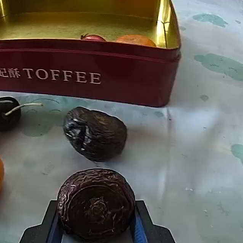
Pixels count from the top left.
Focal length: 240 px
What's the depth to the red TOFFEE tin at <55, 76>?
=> From the viewpoint of this photo, the red TOFFEE tin at <55, 76> is 0.17 metres away.
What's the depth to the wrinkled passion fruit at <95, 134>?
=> From the viewpoint of this photo, the wrinkled passion fruit at <95, 134> is 0.13 metres away.
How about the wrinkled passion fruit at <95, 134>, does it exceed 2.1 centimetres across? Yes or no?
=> yes
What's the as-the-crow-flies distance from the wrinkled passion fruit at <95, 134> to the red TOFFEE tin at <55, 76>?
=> A straight line from the wrinkled passion fruit at <95, 134> to the red TOFFEE tin at <55, 76> would be 0.07 metres long.
